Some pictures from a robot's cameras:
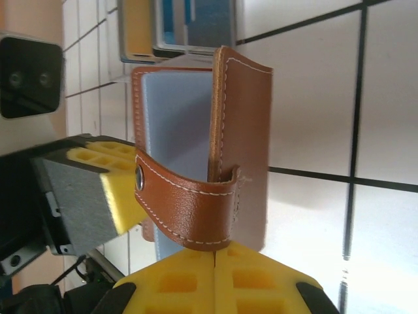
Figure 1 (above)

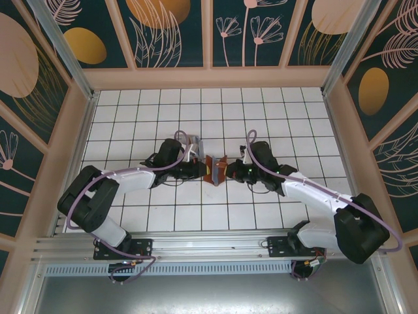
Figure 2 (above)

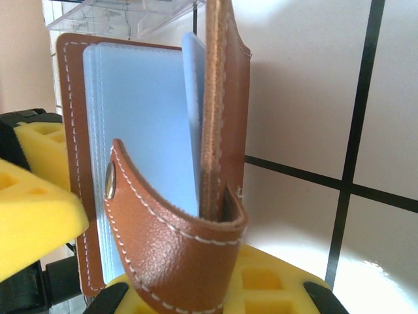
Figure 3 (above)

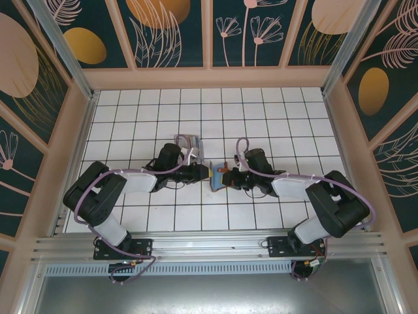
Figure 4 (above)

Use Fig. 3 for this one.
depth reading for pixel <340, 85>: 9 centimetres.
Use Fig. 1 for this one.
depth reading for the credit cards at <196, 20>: 19 centimetres.
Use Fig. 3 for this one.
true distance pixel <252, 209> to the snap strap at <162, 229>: 9 centimetres.
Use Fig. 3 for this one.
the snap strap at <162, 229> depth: 5 centimetres.
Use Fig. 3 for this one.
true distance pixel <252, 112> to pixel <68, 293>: 41 centimetres.
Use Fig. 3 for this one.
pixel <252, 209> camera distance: 14 centimetres.
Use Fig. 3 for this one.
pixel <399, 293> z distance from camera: 9 centimetres.
